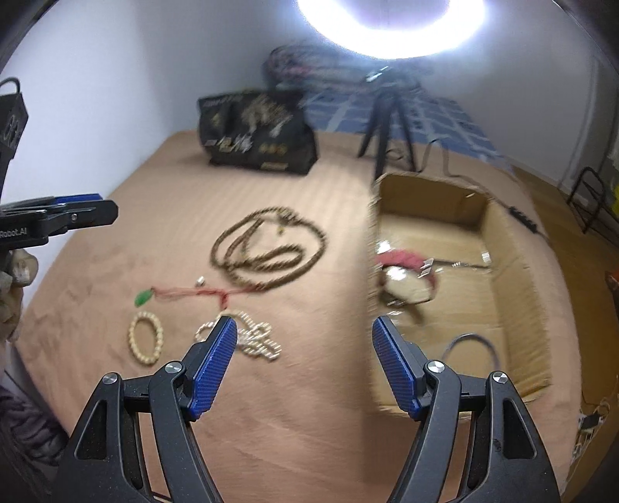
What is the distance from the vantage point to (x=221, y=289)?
0.811 ft

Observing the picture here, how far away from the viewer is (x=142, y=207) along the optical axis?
0.37 meters

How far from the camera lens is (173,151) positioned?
518mm

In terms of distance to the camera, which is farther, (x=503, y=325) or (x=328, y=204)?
(x=328, y=204)

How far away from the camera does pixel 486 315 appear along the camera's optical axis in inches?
7.71

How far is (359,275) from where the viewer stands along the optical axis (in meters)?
0.25

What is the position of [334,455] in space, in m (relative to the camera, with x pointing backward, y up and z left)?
(-0.140, -0.158, -0.024)

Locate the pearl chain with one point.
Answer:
[251,336]

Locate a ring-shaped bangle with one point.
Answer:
(471,348)

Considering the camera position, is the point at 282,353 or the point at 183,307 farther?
the point at 183,307

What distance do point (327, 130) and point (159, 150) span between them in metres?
0.47

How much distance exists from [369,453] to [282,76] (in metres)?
1.26

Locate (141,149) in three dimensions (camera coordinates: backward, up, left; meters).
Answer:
(-0.491, 0.294, 0.450)

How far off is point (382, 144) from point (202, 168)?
350mm

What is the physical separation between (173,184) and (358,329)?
0.43 meters

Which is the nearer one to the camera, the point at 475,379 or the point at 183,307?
the point at 475,379

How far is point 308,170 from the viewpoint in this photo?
1.287ft

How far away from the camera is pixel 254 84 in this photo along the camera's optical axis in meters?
0.86

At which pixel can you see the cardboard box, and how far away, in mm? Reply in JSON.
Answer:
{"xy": [502, 240], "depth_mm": 211}

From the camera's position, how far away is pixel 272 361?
0.20 meters
